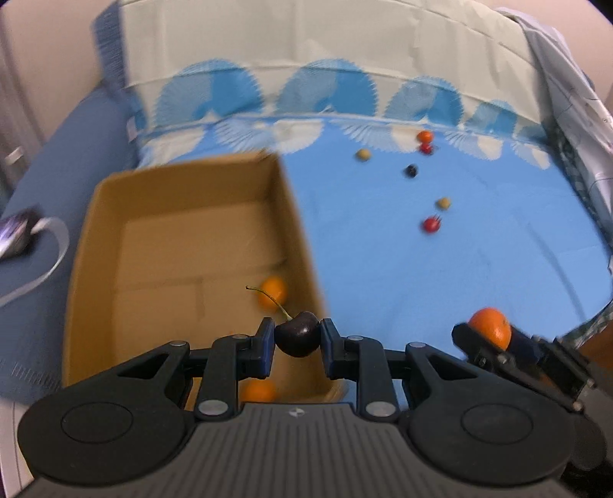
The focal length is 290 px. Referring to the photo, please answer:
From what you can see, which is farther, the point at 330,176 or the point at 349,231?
the point at 330,176

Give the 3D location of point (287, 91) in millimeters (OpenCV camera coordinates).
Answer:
(-28, -398, 607)

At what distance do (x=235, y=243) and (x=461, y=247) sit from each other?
41.6 centimetres

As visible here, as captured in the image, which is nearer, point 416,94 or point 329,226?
point 329,226

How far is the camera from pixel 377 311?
0.412 metres

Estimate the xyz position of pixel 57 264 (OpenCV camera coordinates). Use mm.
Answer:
(-292, 10, 252)

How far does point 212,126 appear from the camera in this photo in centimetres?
63.4

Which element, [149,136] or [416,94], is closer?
[149,136]

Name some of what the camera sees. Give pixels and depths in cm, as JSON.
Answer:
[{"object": "open brown cardboard box", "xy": [295, 215], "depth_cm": 33.8}, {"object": "dark stemmed cherry", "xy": [298, 339], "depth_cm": 13.1}]

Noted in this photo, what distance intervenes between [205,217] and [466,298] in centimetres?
46.6

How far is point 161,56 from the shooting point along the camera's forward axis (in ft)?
1.555

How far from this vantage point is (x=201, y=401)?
0.062 metres

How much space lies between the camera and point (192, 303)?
1.229 feet

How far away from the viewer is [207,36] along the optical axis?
47.1 cm

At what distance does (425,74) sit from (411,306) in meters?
0.631

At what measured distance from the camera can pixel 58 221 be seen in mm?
294

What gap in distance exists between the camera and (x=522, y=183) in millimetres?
620

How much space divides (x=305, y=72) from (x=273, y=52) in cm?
9.3
